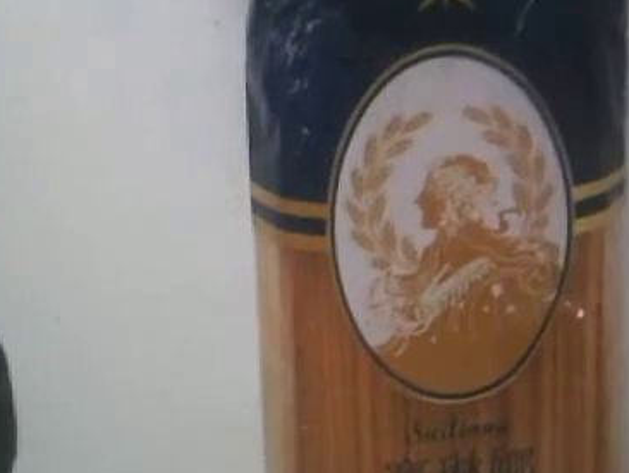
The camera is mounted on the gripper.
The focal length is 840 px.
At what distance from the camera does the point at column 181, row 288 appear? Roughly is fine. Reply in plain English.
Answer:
The camera is separated from the point at column 181, row 288 by 0.22 m.
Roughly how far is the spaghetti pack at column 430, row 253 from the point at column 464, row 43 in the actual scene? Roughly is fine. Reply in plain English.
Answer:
The distance of the spaghetti pack at column 430, row 253 from the point at column 464, row 43 is about 0.04 m.
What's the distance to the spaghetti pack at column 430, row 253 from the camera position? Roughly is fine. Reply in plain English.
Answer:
The camera is separated from the spaghetti pack at column 430, row 253 by 0.18 m.
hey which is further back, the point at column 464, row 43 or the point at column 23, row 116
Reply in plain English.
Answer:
Of the pair the point at column 464, row 43 and the point at column 23, row 116, the one farther out is the point at column 23, row 116.
